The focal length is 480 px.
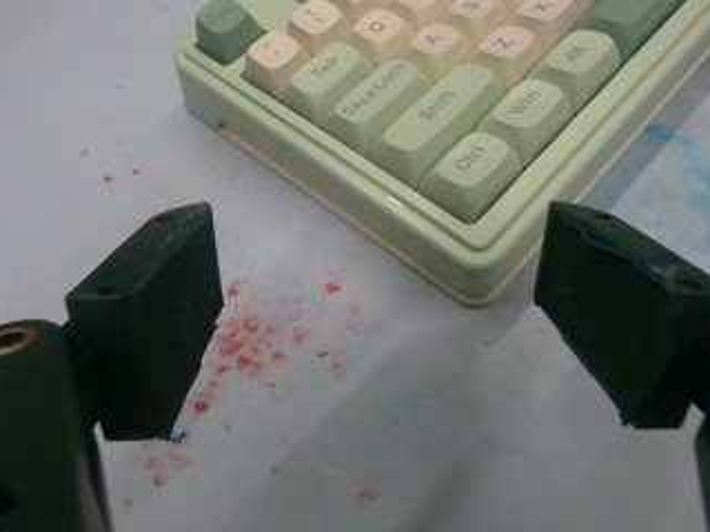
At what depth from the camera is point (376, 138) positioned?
0.137m

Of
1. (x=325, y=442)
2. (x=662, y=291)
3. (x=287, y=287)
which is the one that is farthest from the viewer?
(x=287, y=287)

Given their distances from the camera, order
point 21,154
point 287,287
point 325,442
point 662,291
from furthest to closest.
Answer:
point 21,154 → point 287,287 → point 325,442 → point 662,291

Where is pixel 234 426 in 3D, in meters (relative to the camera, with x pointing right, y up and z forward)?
(-0.033, -0.044, 0.130)

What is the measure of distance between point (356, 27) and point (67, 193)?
5.11 inches

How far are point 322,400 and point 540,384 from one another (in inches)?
2.21

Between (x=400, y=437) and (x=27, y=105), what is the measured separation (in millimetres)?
232

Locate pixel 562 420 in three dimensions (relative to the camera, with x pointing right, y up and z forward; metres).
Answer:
(0.050, -0.037, 0.115)

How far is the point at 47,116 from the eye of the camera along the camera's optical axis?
0.221 meters

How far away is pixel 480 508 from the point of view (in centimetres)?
10.9

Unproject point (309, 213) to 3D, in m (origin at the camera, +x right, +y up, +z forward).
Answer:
(-0.015, 0.017, 0.161)

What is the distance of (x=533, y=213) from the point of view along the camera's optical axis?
12.1 cm

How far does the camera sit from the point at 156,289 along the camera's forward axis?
3.10 inches

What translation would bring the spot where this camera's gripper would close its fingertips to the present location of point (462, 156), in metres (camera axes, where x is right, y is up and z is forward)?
(0.023, 0.024, 0.016)

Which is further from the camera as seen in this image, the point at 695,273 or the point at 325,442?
the point at 325,442

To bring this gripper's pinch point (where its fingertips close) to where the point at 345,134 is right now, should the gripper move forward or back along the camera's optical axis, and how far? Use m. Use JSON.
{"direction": "forward", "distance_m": 0.031}

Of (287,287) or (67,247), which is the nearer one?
(287,287)

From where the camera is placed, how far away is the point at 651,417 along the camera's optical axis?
0.079m

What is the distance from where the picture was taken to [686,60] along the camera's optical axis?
0.466ft

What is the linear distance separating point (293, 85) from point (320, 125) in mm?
14

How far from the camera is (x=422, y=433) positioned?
120mm

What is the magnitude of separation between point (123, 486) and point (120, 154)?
130mm

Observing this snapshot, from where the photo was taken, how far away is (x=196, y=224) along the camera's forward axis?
96 millimetres

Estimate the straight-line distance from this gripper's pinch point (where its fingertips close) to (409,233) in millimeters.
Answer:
23

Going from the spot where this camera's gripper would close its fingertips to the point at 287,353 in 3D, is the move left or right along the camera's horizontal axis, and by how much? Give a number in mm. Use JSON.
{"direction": "left", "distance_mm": 24}

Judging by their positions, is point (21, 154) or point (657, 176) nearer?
point (657, 176)

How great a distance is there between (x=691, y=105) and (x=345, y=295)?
0.410 feet
